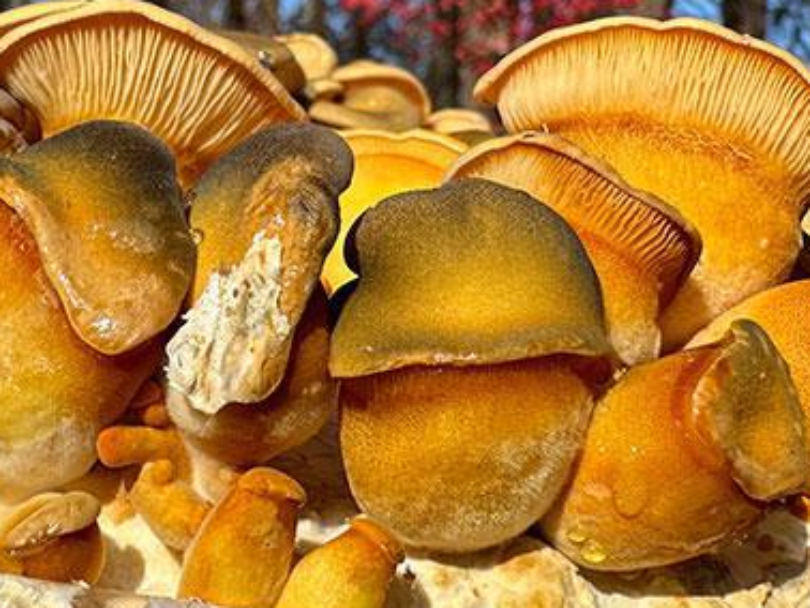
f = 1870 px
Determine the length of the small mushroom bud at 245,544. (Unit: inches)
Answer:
0.9in
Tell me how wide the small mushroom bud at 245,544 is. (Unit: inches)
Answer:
0.6in
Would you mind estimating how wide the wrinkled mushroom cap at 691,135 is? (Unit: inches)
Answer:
2.3in
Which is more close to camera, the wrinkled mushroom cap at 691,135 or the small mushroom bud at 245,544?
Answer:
the small mushroom bud
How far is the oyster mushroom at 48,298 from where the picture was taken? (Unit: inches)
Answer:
12.1in
